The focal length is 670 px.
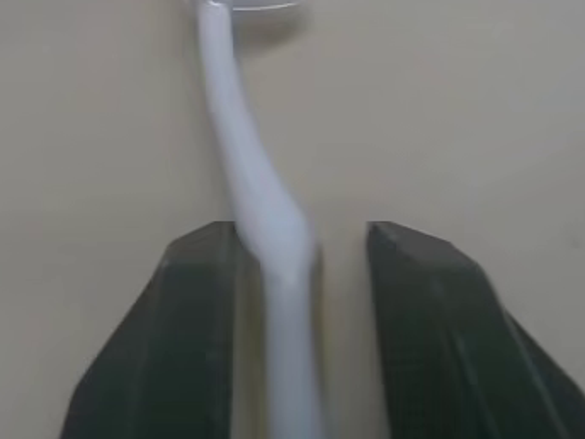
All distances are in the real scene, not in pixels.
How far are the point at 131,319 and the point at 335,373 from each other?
32mm

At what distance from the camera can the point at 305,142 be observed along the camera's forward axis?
108mm

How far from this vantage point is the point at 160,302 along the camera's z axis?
0.071 metres

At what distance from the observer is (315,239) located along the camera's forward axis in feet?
0.321

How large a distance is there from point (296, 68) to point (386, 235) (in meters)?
0.042

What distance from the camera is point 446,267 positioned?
0.074 metres

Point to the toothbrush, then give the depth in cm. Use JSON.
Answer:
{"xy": [255, 152], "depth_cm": 10.4}

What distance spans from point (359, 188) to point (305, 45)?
3.1 centimetres

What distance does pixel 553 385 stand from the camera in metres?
0.064

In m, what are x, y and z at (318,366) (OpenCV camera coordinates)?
(0.003, 0.019, 0.089)

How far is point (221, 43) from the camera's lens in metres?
0.116

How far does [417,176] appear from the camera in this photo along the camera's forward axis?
10.3 cm

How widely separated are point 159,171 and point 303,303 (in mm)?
38

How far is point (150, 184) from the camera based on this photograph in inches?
4.35

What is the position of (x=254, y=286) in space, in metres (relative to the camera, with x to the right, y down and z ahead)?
(-0.005, 0.009, 0.094)
